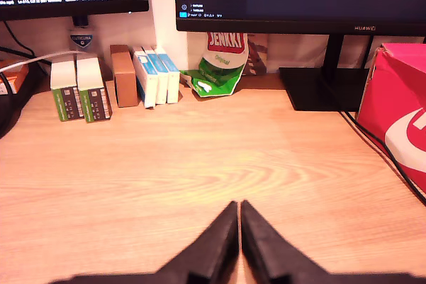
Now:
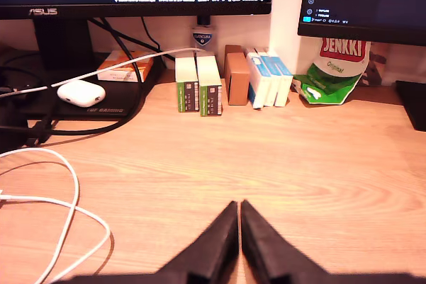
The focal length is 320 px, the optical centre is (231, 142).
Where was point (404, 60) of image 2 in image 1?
[283, 48]
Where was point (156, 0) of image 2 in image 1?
[14, 2]
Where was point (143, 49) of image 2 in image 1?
[14, 57]
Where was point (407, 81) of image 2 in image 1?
[288, 67]
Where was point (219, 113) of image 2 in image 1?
[107, 117]
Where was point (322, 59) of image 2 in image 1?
[210, 53]
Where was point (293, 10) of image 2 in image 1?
[174, 6]
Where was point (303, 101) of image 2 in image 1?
[195, 95]
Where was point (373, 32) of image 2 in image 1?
[248, 24]
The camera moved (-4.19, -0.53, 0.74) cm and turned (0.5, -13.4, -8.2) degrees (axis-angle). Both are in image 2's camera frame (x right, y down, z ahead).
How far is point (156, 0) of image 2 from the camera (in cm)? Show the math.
Match in image 1: (14, 2)
Lens distortion: small
Without the rotation = (14, 2) rotated by (-0.5, 13.4, 8.2) degrees = (129, -1)
Parallax in x = 129 - 156 = -27 px
Pixels from centre = 129 - 231 = -102 px
Depth = (focal length * move right - pixels from centre * move ahead) / parallax = (320 * (-4.19) - (-102) * 0.74) / (-27) = (-1340.8 - (-75.48)) / (-27) = -1265.32 / (-27) = 46.9 cm
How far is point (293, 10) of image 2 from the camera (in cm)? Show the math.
Match in image 1: (174, 6)
Lens distortion: small
Without the rotation = (174, 6) rotated by (-0.5, 13.4, 8.2) degrees = (269, 9)
Parallax in x = 269 - 293 = -24 px
Pixels from centre = 269 - 231 = 38 px
Depth = (focal length * move right - pixels from centre * move ahead) / parallax = (320 * (-4.19) - 38 * 0.74) / (-24) = (-1340.8 - 28.12) / (-24) = -1368.92 / (-24) = 57.0 cm
